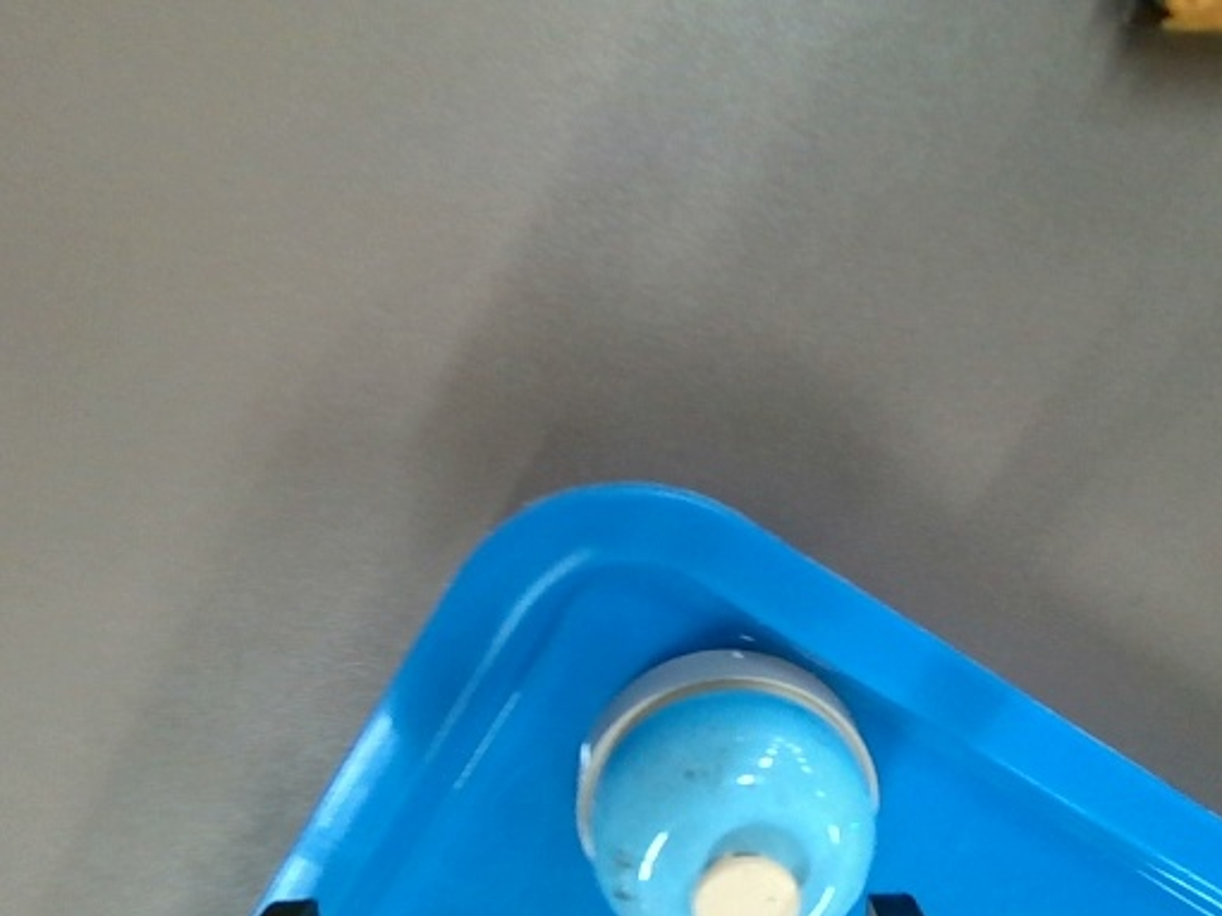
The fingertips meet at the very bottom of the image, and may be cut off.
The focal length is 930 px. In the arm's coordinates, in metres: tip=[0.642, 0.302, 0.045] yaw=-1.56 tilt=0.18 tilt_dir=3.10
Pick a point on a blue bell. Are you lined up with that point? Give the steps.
Blue bell: pixel (732, 802)
Where the gripper would land: (597, 860)
Error right in the picture ≈ 0.025 m
Error up in the picture ≈ 0.015 m
Picture right, in the arm's axes = (cos(yaw), sin(yaw)) = (cos(-1.56), sin(-1.56)) = (0.011, -1.000)
Picture up, in the arm's axes = (-sin(yaw), cos(yaw)) = (1.000, 0.011)
Move = error right · picture right + error up · picture up = 0.025 · (0.011, -1.000) + 0.015 · (1.000, 0.011) = (0.015, -0.025) m
New position = tip + move = (0.642, 0.302) + (0.015, -0.025) = (0.657, 0.277) m
Distance to move = √(0.015² + (-0.025)²) = 0.029 m
Lined up (within 0.02 m)? 0.029 ≥ 0.02, so no
